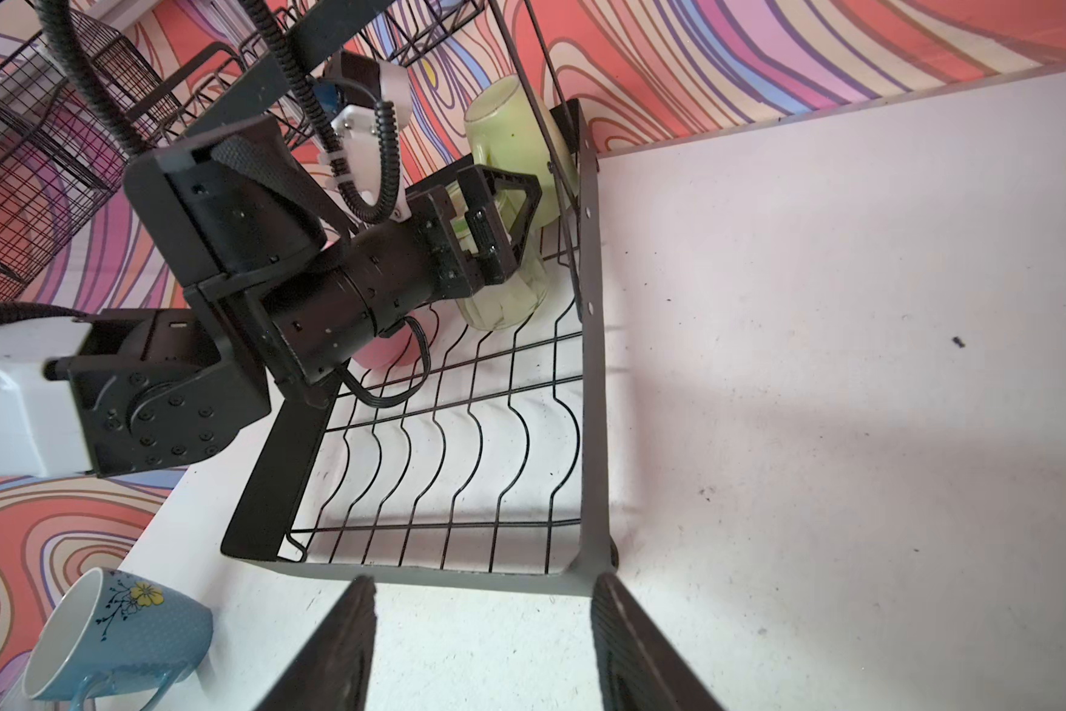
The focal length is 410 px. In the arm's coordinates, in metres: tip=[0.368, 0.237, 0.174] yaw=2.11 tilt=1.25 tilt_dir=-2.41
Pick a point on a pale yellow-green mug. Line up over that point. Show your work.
Pale yellow-green mug: pixel (505, 138)
Going straight down, the gripper lands at: (639, 677)
Gap right in the image ≈ 0.011 m, ignoring height (the point only appears left of the landing spot because of the viewpoint)
Gap up in the image ≈ 0.323 m
Image right, in the arm's axes = (cos(yaw), sin(yaw)) = (cos(2.11), sin(2.11)) = (-0.513, 0.858)
Image up, in the arm's axes = (-sin(yaw), cos(yaw)) = (-0.858, -0.513)
Move = gap right · image right + gap up · image up = 0.011 · (-0.513, 0.858) + 0.323 · (-0.858, -0.513) = (-0.283, -0.156) m
Target = tip + move = (0.368, 0.237) + (-0.283, -0.156) = (0.085, 0.081) m
Length of the move = √((-0.283)² + (-0.156)²) = 0.323 m
Lined up already (within 0.02 m)? 0.323 ≥ 0.02, so no
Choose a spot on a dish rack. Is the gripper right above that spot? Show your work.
Dish rack: pixel (452, 489)
Going straight down, the gripper lands at: (639, 677)
Gap right in the image ≈ -0.098 m
Gap up in the image ≈ 0.107 m
Image right, in the arm's axes = (cos(yaw), sin(yaw)) = (cos(2.11), sin(2.11)) = (-0.513, 0.858)
Image up, in the arm's axes = (-sin(yaw), cos(yaw)) = (-0.858, -0.513)
Move = gap right · image right + gap up · image up = -0.098 · (-0.513, 0.858) + 0.107 · (-0.858, -0.513) = (-0.042, -0.139) m
Target = tip + move = (0.368, 0.237) + (-0.042, -0.139) = (0.326, 0.098) m
Length of the move = √((-0.042)² + (-0.139)²) = 0.145 m
Lined up (within 0.02 m)? 0.145 ≥ 0.02, so no
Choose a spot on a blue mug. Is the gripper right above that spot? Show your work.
Blue mug: pixel (125, 639)
Going straight down, the gripper lands at: (639, 677)
Gap right in the image ≈ -0.367 m
Gap up in the image ≈ 0.040 m
Image right, in the arm's axes = (cos(yaw), sin(yaw)) = (cos(2.11), sin(2.11)) = (-0.513, 0.858)
Image up, in the arm's axes = (-sin(yaw), cos(yaw)) = (-0.858, -0.513)
Move = gap right · image right + gap up · image up = -0.367 · (-0.513, 0.858) + 0.040 · (-0.858, -0.513) = (0.154, -0.335) m
Target = tip + move = (0.368, 0.237) + (0.154, -0.335) = (0.522, -0.098) m
Length of the move = √(0.154² + (-0.335)²) = 0.369 m
Lined up (within 0.02 m)? 0.369 ≥ 0.02, so no
